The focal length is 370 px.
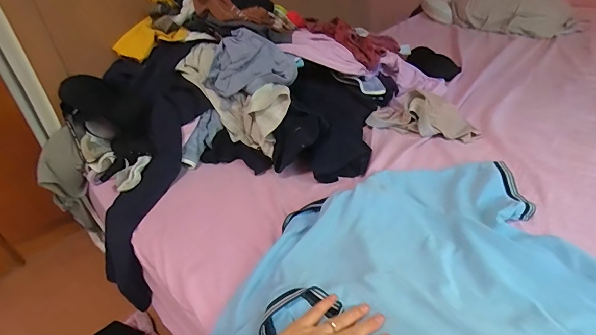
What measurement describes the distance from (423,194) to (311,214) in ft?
0.640

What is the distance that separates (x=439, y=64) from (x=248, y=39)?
587 mm

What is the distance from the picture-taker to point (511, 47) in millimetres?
1175

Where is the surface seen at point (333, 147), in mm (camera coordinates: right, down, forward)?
(72, -39, 732)

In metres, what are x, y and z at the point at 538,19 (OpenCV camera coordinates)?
(0.841, -0.518, 1.276)

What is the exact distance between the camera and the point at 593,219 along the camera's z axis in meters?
0.575

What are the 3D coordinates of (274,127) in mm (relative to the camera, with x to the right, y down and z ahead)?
(-45, -77, 711)

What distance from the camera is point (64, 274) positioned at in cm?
141.6

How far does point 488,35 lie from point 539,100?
1.677ft

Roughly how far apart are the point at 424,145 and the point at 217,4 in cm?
55.8

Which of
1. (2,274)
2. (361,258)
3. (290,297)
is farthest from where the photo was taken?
(2,274)

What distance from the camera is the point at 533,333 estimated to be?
1.383ft

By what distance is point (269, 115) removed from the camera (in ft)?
2.328

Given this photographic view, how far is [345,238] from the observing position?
21.42 inches

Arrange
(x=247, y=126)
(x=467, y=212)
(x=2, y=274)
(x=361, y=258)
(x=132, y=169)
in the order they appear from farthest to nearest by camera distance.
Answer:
(x=2, y=274)
(x=247, y=126)
(x=132, y=169)
(x=467, y=212)
(x=361, y=258)

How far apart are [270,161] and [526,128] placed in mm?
557

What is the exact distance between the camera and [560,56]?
1094 millimetres

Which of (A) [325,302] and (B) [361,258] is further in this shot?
(B) [361,258]

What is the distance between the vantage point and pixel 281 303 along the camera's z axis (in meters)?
0.455

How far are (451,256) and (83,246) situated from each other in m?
1.364

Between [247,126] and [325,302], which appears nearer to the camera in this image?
[325,302]

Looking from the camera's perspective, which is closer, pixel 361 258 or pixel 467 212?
pixel 361 258

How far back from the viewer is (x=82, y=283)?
57.73 inches
